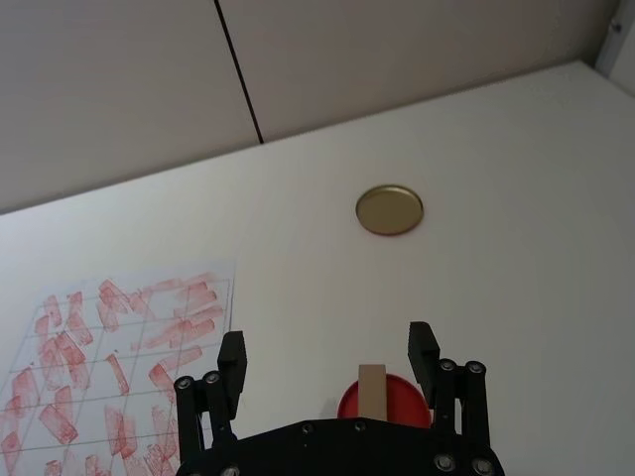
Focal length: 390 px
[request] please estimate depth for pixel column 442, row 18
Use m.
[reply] Close to 0.426 m.
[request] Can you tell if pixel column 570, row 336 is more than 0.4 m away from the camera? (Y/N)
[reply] N
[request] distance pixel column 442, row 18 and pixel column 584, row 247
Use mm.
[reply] roughly 283 mm
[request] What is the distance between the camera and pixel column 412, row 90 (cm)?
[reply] It's 48.8 cm away.
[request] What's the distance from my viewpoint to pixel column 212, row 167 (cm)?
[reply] About 47.5 cm.
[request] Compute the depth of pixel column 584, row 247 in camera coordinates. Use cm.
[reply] 33.2 cm, roughly.
